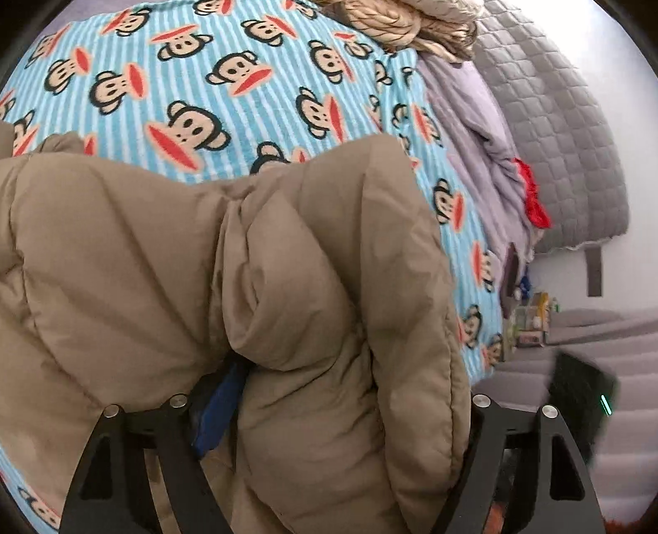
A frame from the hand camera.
What depth would a depth sensor at the camera report for the spot at pixel (401, 67), in inches?
=> ~13.2 inches
Is distance camera to the spot at pixel (287, 88) smaller than 19 inches? Return a boolean.
=> true
Which one is more distant from the lens: the spot at pixel (200, 100) or the spot at pixel (496, 145)?
=> the spot at pixel (496, 145)
depth from camera for the spot at pixel (447, 132)
(Unit: inches)
=> ~16.2 inches
the camera and the spot at pixel (216, 142) less than 20 inches apart? Return a boolean.
=> true
From where this photo was taken, how far away is the spot at pixel (295, 97), in inches?
=> ~9.9 inches
Between the spot at pixel (287, 88) and the spot at pixel (496, 145), what's the distance, in inches?
=> ~16.6 inches
